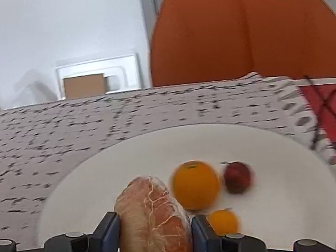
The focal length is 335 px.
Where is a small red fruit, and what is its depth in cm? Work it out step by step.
Pixel: (238, 176)
Edge pixels: (238, 161), (238, 194)
Span in the image = 194 - 161 = 33 px
Actual span: about 2.6 cm
Distance from the camera = focal length * actual span / span in the image = 335 * 2.6 / 33 = 26.4 cm
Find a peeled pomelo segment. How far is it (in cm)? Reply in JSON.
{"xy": [155, 248], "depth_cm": 11.8}
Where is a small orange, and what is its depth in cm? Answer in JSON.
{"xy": [223, 222], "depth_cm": 20.1}
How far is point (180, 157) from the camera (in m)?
0.294
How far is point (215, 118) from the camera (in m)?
0.398
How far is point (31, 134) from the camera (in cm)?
44.6
